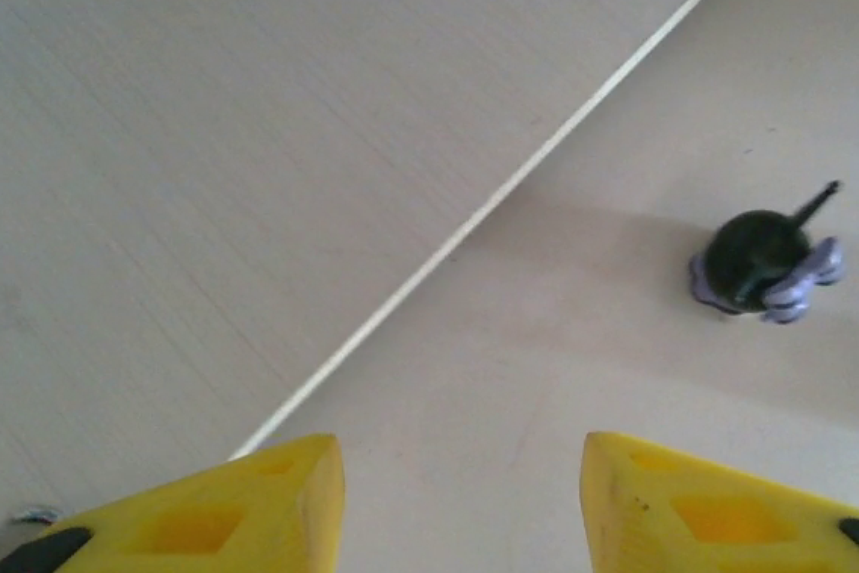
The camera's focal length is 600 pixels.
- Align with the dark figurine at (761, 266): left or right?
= right
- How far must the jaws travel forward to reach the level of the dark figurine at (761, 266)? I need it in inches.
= 4
